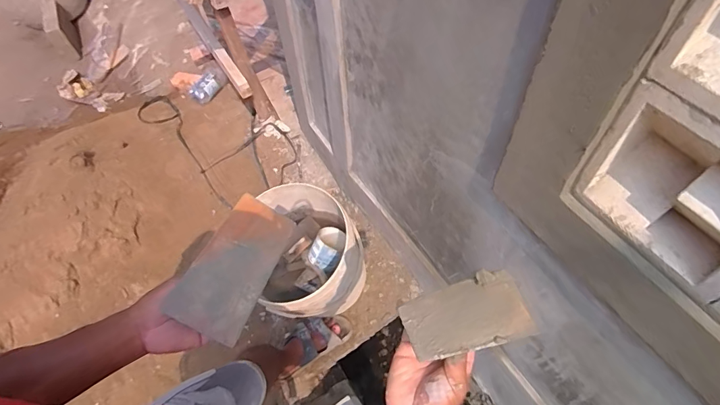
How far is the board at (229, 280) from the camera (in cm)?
48.1
